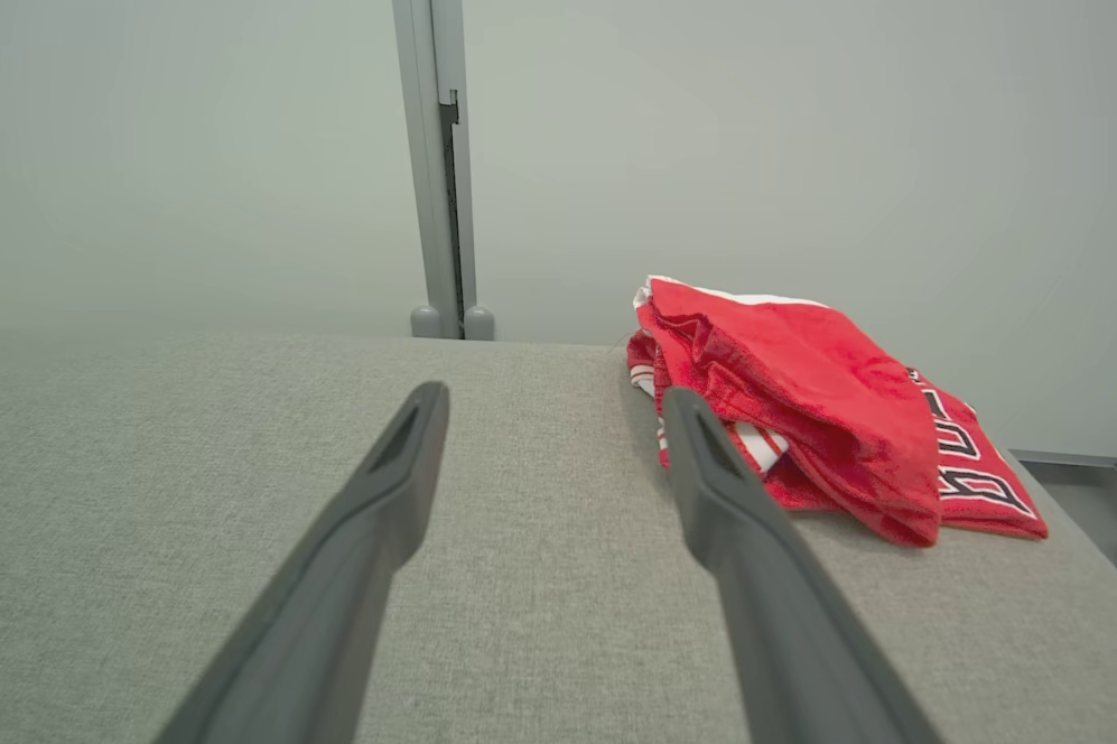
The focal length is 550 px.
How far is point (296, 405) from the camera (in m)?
0.343
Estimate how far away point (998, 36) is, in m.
0.513
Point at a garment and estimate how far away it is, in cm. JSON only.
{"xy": [865, 445], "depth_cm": 24.2}
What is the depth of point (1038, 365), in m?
0.710
